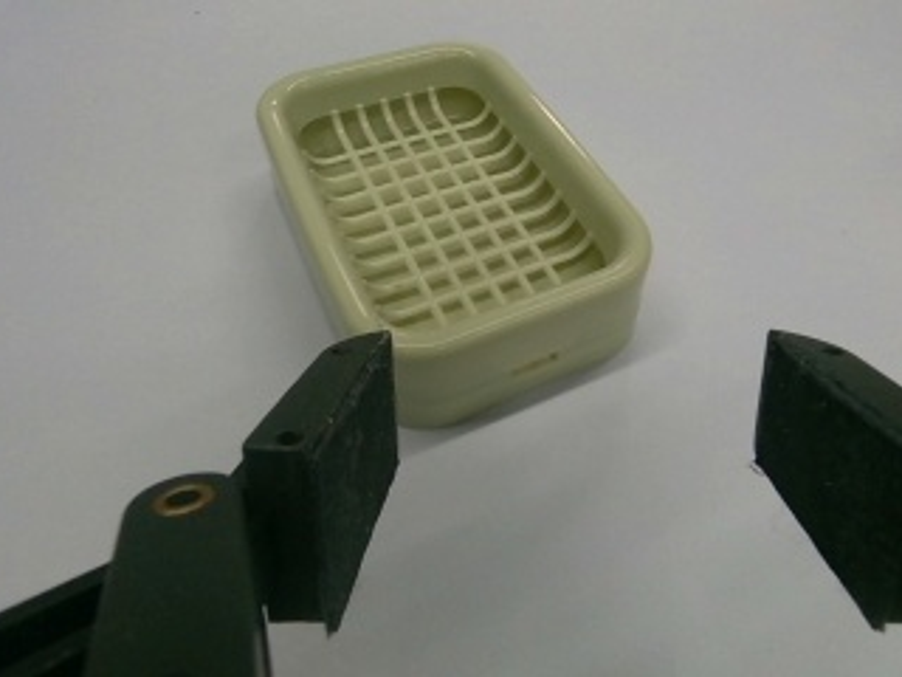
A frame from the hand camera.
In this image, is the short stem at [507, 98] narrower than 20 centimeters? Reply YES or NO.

I can't see the short stem here.

